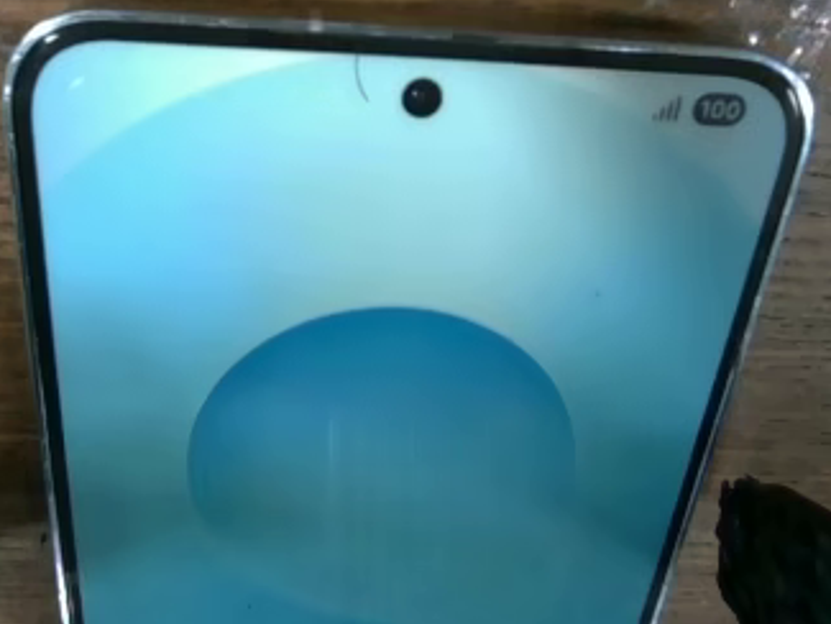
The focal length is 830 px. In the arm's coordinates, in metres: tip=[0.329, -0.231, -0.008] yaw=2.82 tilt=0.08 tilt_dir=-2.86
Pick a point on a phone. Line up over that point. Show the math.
Phone: at (397, 241)
Spot straight below the gripper: (343, 520)
Gap right in the image ≈ 0.005 m
Gap up in the image ≈ 0.036 m
Image right, in the arm's axes = (cos(yaw), sin(yaw)) = (cos(2.82), sin(2.82)) = (-0.949, 0.316)
Image up, in the arm's axes = (-sin(yaw), cos(yaw)) = (-0.316, -0.949)
Move = gap right · image right + gap up · image up = 0.005 · (-0.949, 0.316) + 0.036 · (-0.316, -0.949) = (-0.016, -0.033) m
Goal = tip + move = (0.329, -0.231) + (-0.016, -0.033) = (0.313, -0.264) m
Length of the move = √((-0.016)² + (-0.033)²) = 0.037 m
Lined up before the move (within 0.02 m)? 0.037 ≥ 0.02, so no
